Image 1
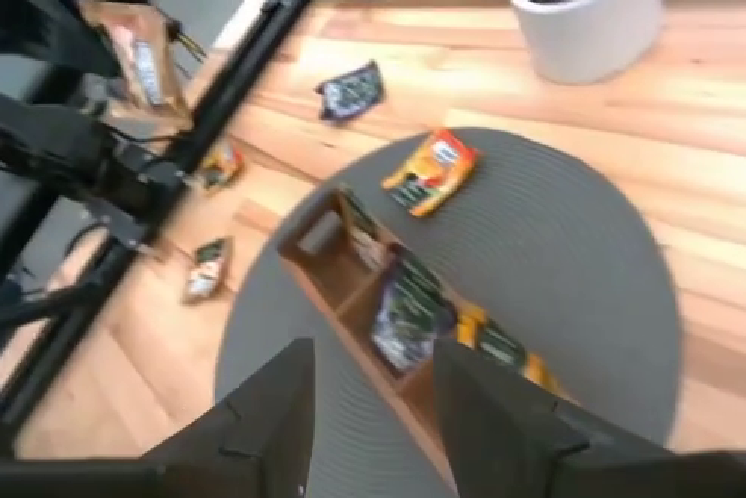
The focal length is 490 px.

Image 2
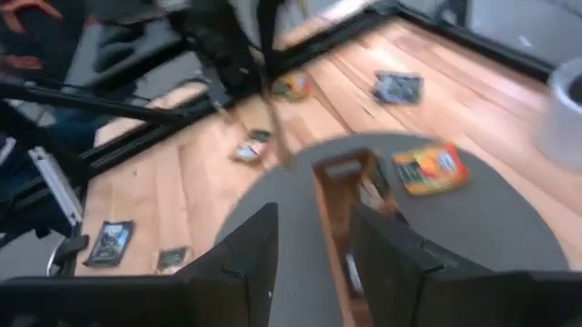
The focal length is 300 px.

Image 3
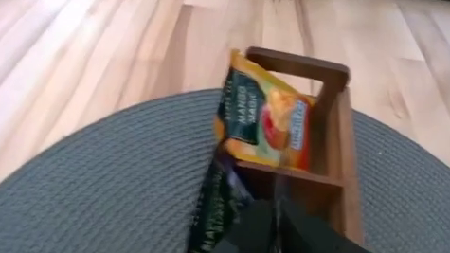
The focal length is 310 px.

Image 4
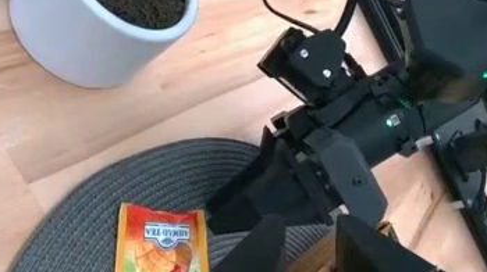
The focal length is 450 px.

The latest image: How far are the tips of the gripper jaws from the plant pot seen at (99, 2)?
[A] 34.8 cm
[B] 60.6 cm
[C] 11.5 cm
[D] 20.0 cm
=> [D]
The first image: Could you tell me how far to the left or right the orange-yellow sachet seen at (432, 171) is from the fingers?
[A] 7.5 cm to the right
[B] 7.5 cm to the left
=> [A]
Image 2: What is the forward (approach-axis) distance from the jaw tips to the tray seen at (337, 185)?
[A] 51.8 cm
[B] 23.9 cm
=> [B]
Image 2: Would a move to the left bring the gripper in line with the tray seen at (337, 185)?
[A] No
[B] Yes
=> [A]
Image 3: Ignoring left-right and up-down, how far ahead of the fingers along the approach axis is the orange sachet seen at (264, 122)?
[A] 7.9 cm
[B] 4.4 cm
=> [A]
